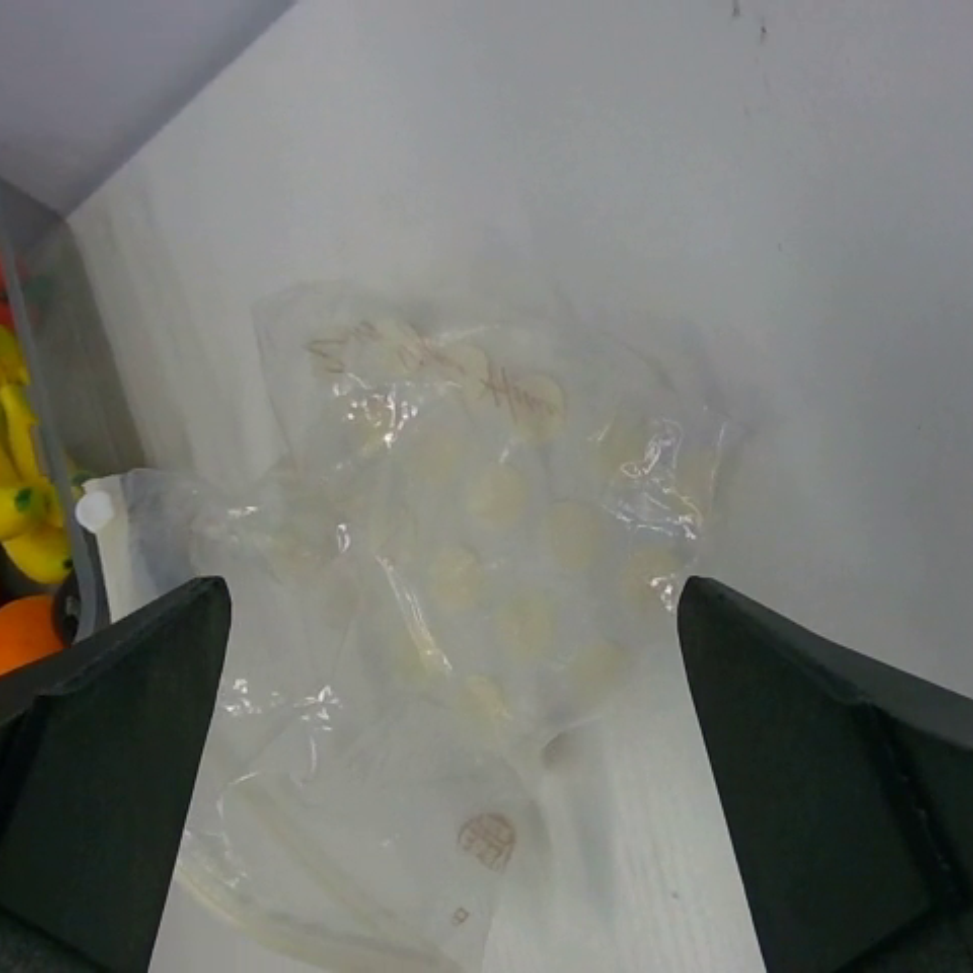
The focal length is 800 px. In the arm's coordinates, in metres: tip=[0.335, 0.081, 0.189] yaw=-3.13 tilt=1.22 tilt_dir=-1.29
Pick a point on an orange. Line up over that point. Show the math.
Orange: pixel (17, 637)
Going straight down, the gripper lands at: (736, 648)
Error right in the picture: about -0.366 m
Error up in the picture: about 0.017 m
Picture right, in the arm's axes = (cos(yaw), sin(yaw)) = (cos(-3.13), sin(-3.13)) = (-1.000, -0.012)
Picture up, in the arm's axes = (-sin(yaw), cos(yaw)) = (0.012, -1.000)
Move = error right * picture right + error up * picture up = -0.366 * (-1.000, -0.012) + 0.017 * (0.012, -1.000) = (0.366, -0.013) m
Goal = tip + move = (0.335, 0.081) + (0.366, -0.013) = (0.701, 0.068) m
Length of the move = sqrt(0.366^2 + (-0.013)^2) = 0.366 m
Lined up before moving (within 0.02 m)? 0.366 >= 0.02, so no
